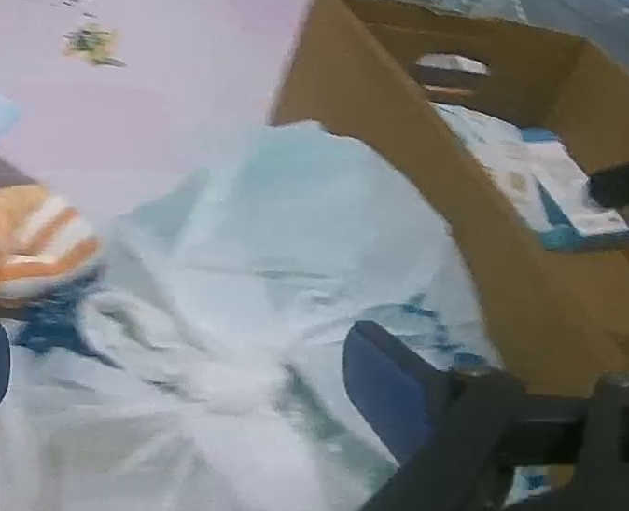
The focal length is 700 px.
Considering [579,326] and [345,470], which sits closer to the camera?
[345,470]

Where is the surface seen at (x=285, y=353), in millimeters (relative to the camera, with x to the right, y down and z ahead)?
(-9, 32, 227)

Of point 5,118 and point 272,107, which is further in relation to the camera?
point 272,107

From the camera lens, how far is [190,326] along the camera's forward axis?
0.755ft

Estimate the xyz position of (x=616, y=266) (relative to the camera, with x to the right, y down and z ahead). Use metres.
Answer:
(0.249, 0.015, 0.532)

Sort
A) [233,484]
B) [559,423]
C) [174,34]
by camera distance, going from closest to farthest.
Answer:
1. [559,423]
2. [233,484]
3. [174,34]

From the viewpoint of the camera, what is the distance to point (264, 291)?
239mm

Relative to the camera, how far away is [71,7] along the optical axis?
1.733ft

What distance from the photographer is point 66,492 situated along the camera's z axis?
0.200m

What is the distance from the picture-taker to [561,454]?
9.6cm

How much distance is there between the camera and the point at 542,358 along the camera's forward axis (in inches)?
11.07

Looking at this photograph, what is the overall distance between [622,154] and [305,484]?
45.6 cm

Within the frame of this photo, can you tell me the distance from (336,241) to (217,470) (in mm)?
100

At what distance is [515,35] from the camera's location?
0.529m

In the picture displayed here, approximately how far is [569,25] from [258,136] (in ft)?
2.448

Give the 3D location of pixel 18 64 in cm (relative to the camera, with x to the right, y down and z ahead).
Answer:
(-21.0, -13.5, 44.9)

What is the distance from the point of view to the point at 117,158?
1.360 feet

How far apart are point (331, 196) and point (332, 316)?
58mm

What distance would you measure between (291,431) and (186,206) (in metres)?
0.111

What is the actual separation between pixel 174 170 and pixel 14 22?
8.02 inches

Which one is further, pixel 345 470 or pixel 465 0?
pixel 465 0

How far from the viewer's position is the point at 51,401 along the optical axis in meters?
0.218

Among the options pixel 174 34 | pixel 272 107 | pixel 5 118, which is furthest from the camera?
pixel 174 34
